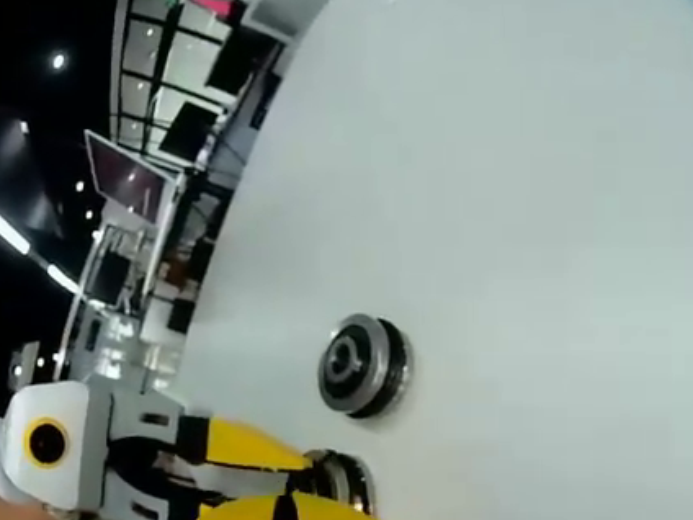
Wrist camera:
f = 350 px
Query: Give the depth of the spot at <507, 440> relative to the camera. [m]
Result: Somewhere near 0.089 meters.
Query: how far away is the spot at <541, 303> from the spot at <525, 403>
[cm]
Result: The distance is about 3.2 centimeters.
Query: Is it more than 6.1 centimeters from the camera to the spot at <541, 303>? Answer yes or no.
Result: yes
